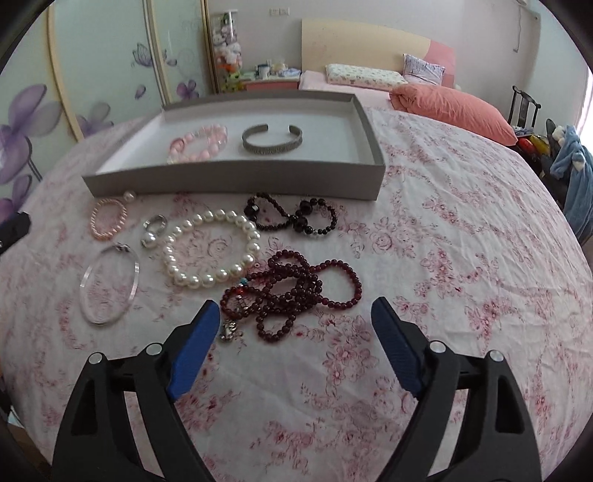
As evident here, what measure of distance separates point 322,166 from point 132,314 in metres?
0.169

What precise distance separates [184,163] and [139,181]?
0.208 ft

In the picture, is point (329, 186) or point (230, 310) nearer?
point (230, 310)

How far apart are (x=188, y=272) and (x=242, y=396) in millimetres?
87

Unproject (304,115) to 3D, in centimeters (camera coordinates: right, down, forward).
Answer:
(1.2, -17.7, 28.9)

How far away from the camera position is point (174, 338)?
0.074 meters

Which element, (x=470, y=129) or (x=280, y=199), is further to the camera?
(x=470, y=129)

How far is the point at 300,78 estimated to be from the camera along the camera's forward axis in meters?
1.561

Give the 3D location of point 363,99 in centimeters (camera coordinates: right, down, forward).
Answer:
(42.6, -89.5, 120.3)

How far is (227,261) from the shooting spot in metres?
0.146

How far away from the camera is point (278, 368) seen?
10.5 centimetres

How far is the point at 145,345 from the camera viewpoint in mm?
108

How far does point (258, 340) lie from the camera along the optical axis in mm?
114

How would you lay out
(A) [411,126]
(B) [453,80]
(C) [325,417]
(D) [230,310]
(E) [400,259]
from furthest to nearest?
(B) [453,80]
(A) [411,126]
(E) [400,259]
(D) [230,310]
(C) [325,417]

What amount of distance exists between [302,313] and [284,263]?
1.42 inches

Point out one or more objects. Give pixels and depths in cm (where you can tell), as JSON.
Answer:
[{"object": "thin clear bangle", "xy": [109, 283]}, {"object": "dark red bead strand", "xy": [292, 289]}, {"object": "black bead bracelet", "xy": [292, 217]}, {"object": "ring", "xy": [155, 228]}, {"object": "grey tray", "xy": [230, 182], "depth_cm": 17.6}, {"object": "floral tablecloth", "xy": [463, 259], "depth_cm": 14.1}]

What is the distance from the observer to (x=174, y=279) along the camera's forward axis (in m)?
0.137

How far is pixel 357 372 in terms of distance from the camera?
102mm
